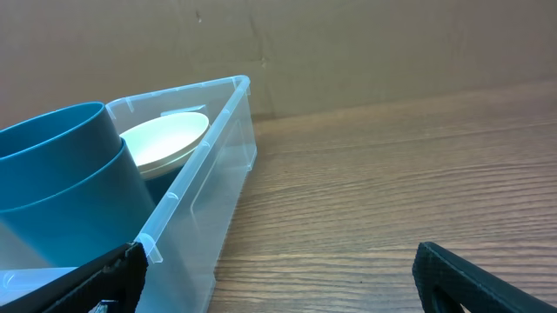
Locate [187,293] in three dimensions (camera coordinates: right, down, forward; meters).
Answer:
(-0.073, 0.114, 0.231)

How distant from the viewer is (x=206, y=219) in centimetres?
28.1

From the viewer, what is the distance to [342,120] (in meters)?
0.559

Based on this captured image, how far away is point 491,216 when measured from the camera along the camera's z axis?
29.8 cm

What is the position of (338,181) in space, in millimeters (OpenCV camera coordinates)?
(90, 37, 402)

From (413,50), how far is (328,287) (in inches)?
18.25

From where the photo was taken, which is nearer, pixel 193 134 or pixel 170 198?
pixel 170 198

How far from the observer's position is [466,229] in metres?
0.291

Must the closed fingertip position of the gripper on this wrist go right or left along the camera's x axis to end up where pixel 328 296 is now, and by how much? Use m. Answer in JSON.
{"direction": "right", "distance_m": 0.049}

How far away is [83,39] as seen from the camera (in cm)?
58.7

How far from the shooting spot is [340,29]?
52.3 cm

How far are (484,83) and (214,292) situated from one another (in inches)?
23.72

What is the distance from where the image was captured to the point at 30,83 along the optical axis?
65.8 cm

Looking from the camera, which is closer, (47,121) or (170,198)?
(170,198)

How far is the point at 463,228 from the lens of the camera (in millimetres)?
293

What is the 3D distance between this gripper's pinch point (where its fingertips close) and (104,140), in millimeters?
167

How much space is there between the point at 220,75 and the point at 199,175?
0.385 meters

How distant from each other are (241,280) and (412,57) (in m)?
0.496

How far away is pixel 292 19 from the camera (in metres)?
0.523

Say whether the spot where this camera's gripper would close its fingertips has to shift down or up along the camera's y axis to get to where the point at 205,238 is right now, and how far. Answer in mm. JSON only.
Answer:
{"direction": "down", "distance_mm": 47}

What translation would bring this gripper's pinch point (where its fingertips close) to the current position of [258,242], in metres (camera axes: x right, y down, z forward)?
(-0.020, 0.069, 0.243)

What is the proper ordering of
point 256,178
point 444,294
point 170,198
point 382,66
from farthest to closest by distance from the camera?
point 382,66 > point 256,178 > point 170,198 > point 444,294

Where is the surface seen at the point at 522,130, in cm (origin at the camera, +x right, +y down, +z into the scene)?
(36.1, -3.6, 40.9)

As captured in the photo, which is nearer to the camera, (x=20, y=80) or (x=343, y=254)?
(x=343, y=254)

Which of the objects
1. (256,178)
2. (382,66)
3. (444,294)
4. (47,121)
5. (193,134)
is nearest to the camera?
(444,294)

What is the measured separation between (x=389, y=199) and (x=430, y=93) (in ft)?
1.079

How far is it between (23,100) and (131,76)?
0.310 metres
